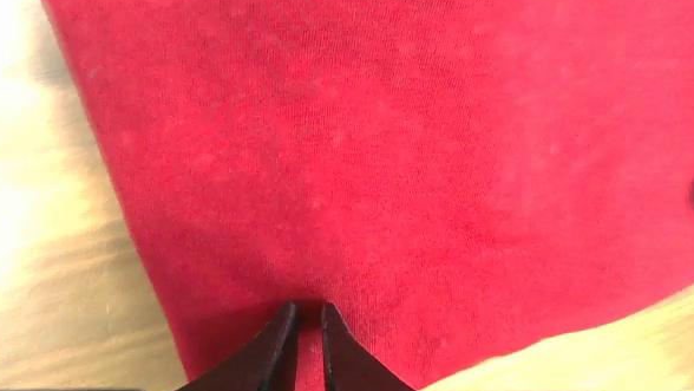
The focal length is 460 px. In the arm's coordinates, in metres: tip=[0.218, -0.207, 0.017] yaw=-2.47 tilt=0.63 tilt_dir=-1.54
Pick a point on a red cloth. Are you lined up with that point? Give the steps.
Red cloth: at (447, 150)
Going straight down, the gripper lands at: (306, 311)
Error right in the image ≈ 0.049 m
Error up in the image ≈ 0.048 m
Image right, in the arm's axes = (cos(yaw), sin(yaw)) = (cos(-2.47), sin(-2.47)) = (-0.783, -0.622)
Image up, in the arm's axes = (-sin(yaw), cos(yaw)) = (0.622, -0.783)
Move = error right × image right + error up × image up = 0.049 × (-0.783, -0.622) + 0.048 × (0.622, -0.783) = (-0.009, -0.068) m
Target = tip + move = (0.218, -0.207) + (-0.009, -0.068) = (0.209, -0.275) m
Length of the move = √((-0.009)² + (-0.068)²) = 0.069 m
Lined up (within 0.02 m)? 0.069 ≥ 0.02, so no
